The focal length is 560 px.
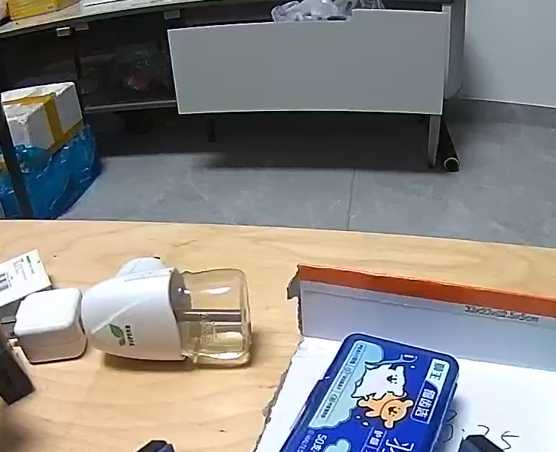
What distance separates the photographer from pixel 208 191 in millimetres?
1349

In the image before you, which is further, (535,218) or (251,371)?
(535,218)

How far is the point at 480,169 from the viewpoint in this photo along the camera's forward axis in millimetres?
1380

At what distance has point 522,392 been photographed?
26.4 cm

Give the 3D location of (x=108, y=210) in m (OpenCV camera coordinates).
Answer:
(-0.406, -0.046, 1.314)

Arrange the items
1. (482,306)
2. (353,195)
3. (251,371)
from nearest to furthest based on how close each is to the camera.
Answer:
(482,306)
(251,371)
(353,195)

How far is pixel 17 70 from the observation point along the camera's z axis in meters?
1.422

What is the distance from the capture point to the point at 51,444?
0.264 meters

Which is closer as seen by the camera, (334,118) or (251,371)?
(251,371)

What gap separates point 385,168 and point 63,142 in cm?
80.8

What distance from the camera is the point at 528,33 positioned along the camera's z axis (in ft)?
4.852

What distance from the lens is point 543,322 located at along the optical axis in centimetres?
26.4

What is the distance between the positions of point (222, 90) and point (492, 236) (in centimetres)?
66.9

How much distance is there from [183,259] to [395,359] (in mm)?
201

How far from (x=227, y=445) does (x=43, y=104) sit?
1.194 m

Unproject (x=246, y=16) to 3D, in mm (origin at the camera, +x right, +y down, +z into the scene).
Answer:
(-79, -494, 1264)

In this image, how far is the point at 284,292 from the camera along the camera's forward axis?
14.12 inches

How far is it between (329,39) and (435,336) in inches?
38.80

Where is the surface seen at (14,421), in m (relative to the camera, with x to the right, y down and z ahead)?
(-0.150, 0.104, 0.278)

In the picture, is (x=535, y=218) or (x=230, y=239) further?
(x=535, y=218)

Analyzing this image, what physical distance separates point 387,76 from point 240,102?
0.332m

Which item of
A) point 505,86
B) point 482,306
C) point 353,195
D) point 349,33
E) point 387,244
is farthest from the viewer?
point 505,86

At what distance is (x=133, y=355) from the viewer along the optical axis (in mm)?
297
